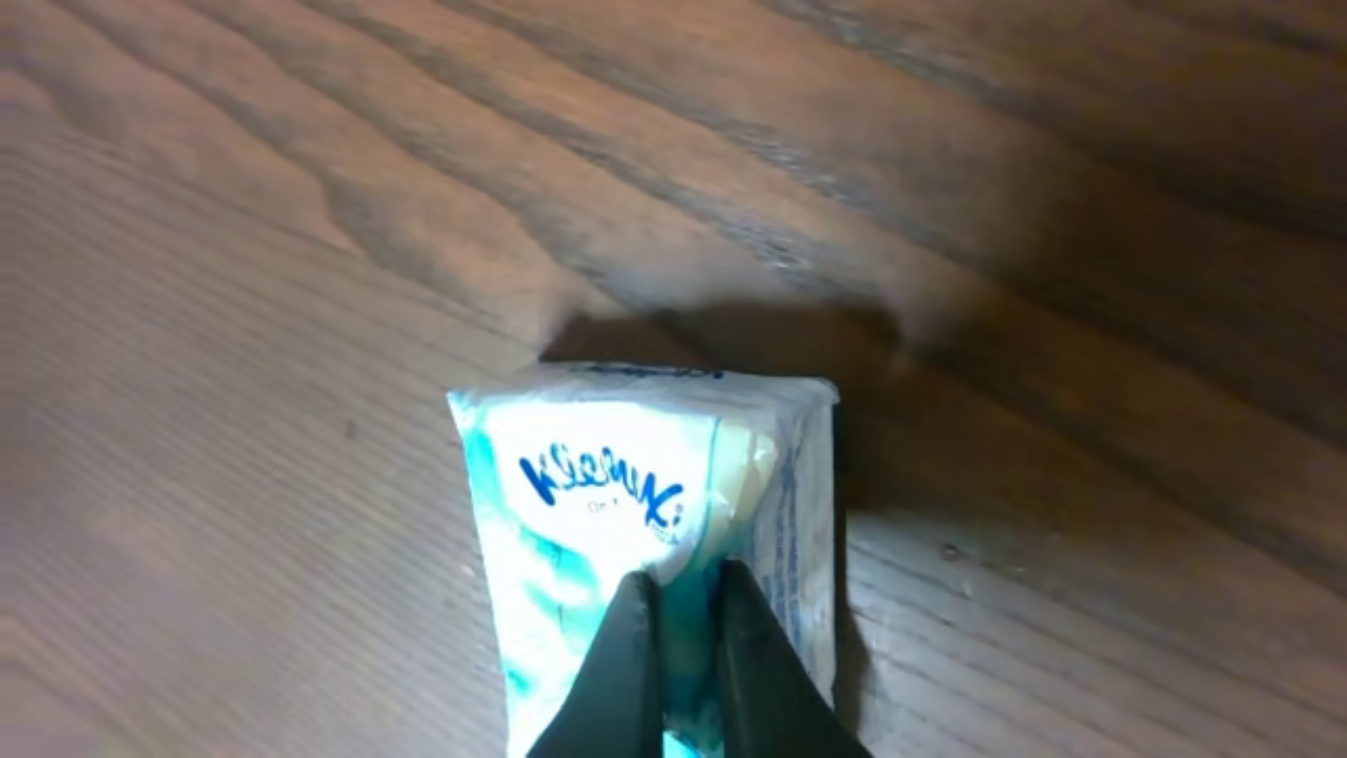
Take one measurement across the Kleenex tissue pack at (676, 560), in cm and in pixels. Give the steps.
Physical size: about 5.2 cm
Opposite edges: (485, 560), (832, 560)
Size in the image = 832 - 485 = 347 px
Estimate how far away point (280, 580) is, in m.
0.162
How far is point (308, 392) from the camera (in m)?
0.143
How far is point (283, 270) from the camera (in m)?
0.138
